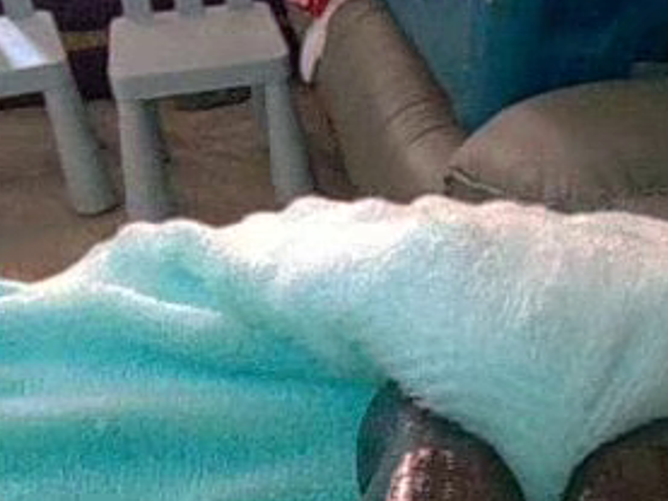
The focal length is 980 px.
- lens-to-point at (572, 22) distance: 88.2 centimeters
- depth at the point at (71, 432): 11.2 centimeters
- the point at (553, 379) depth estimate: 7.6 centimeters
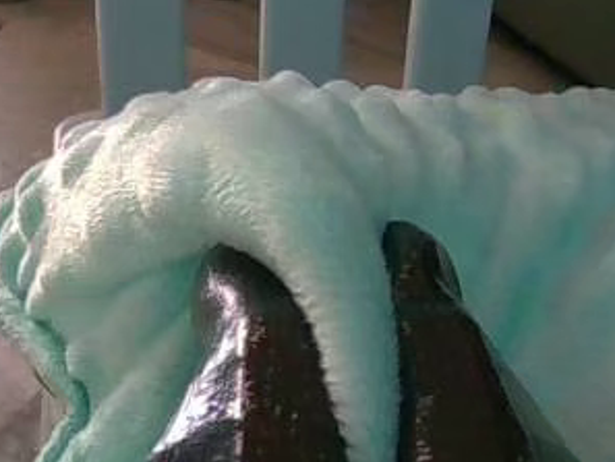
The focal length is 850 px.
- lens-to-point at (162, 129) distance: 10.6 centimeters
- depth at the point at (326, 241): 7.6 centimeters
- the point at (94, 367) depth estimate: 11.7 centimeters
